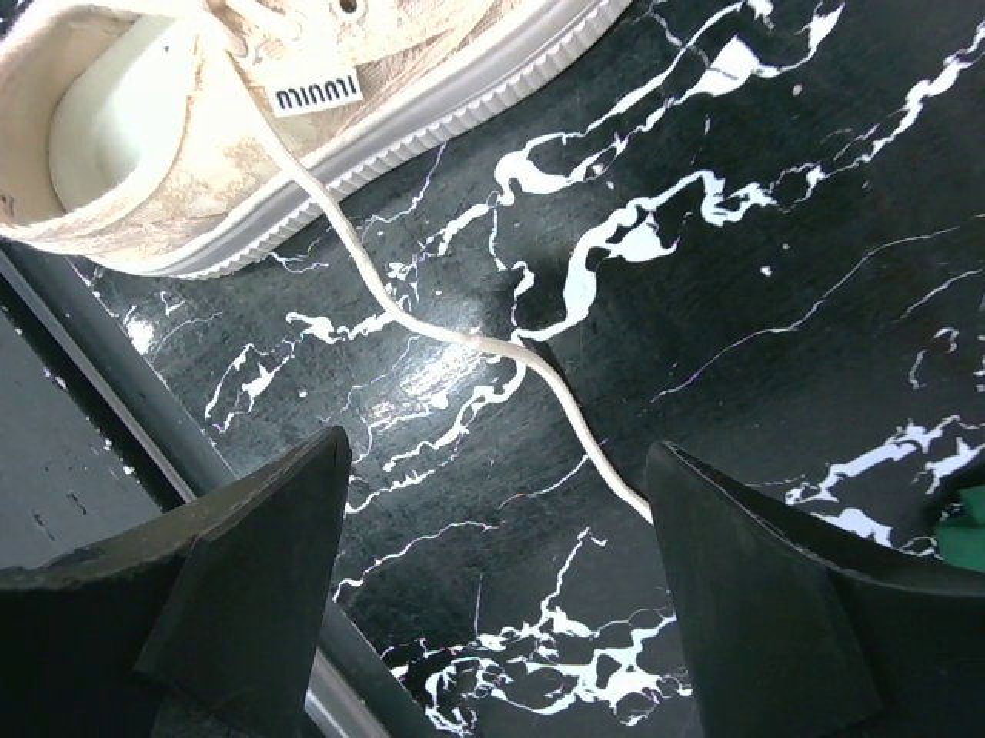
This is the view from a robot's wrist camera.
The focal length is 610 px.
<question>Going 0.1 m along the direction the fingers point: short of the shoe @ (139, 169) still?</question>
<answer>Nope.</answer>
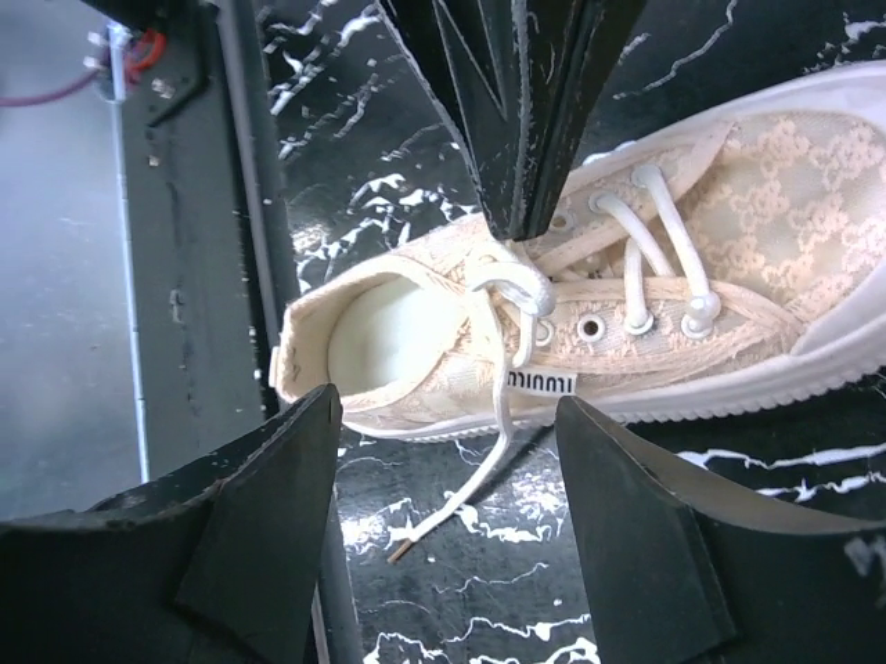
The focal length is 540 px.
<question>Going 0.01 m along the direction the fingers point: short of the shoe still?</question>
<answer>Yep.</answer>
